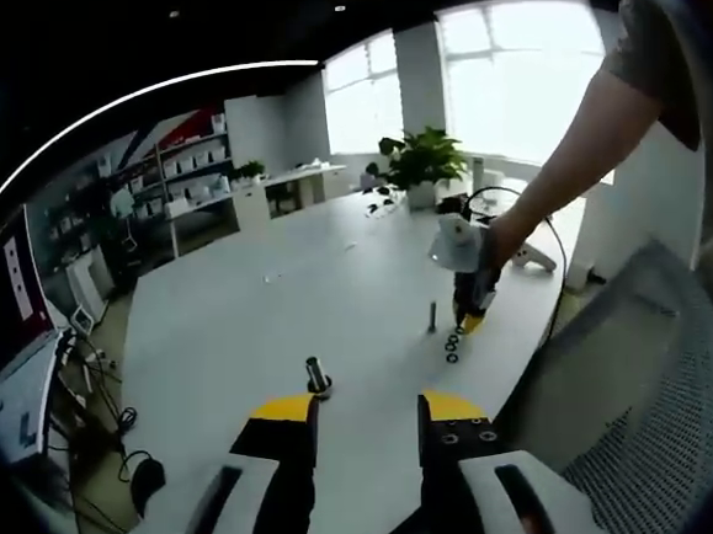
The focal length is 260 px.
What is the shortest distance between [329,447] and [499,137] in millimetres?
2712

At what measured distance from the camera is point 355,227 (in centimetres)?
95.3

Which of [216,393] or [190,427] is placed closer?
[190,427]

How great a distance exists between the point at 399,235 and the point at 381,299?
35.6 centimetres

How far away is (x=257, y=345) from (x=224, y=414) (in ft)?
0.507

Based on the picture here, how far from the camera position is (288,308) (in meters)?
0.536

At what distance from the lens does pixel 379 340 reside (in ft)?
1.382

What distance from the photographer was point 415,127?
257.7 centimetres

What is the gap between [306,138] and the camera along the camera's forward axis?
4.733m

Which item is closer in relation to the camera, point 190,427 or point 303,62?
point 190,427

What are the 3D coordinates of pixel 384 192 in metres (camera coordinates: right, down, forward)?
(0.110, -0.295, 1.000)

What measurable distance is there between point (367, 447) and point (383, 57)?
13.089ft

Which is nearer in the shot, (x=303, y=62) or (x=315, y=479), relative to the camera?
(x=315, y=479)

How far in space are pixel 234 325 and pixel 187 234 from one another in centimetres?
479.6

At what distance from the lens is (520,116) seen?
177.1cm

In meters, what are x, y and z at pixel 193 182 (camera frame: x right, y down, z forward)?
(-3.195, -1.693, 4.221)

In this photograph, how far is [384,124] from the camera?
322.9 centimetres

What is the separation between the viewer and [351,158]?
3917 millimetres

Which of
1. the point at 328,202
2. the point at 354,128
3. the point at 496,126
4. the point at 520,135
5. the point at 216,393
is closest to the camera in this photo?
the point at 216,393

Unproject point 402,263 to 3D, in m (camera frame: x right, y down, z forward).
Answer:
(0.115, -0.008, 0.653)

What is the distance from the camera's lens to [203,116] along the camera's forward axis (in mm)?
4090

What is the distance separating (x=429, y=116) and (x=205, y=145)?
4.318 metres

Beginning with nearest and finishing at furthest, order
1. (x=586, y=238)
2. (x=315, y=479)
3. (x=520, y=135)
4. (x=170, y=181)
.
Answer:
(x=315, y=479)
(x=586, y=238)
(x=520, y=135)
(x=170, y=181)
